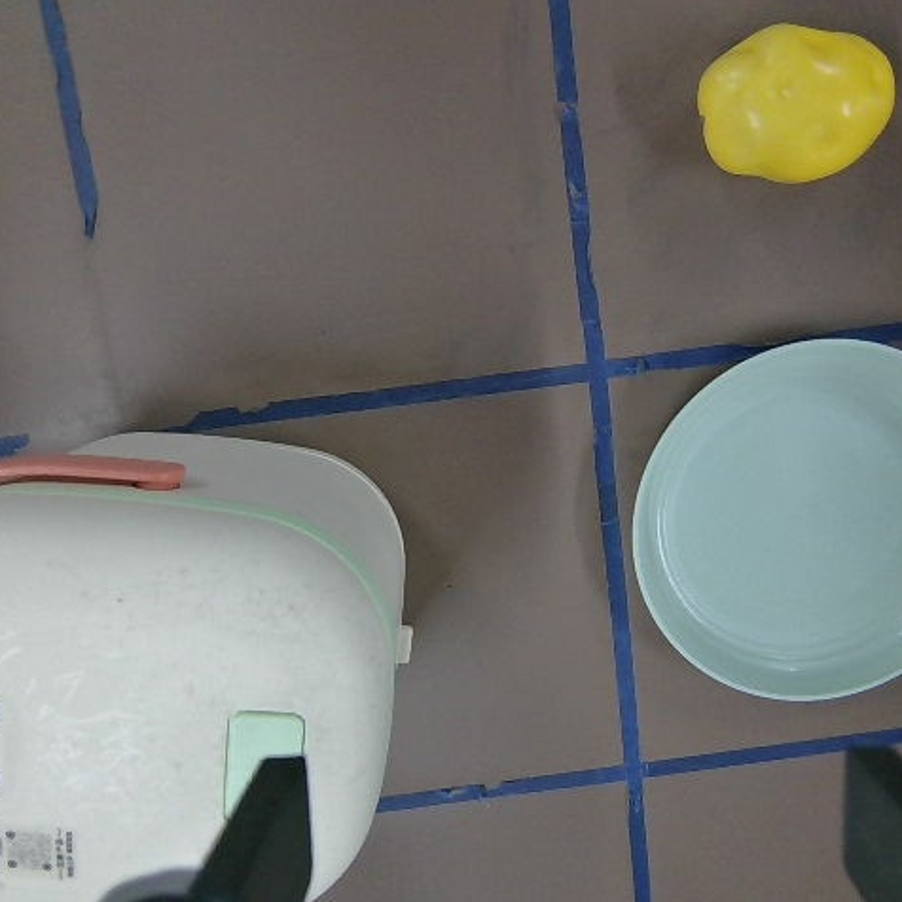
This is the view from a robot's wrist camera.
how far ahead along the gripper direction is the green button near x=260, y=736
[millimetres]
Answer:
Estimated 138 millimetres.
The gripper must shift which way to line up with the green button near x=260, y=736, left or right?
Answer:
For the green button near x=260, y=736, it's left.
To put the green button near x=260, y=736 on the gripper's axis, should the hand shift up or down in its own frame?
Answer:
Go down.
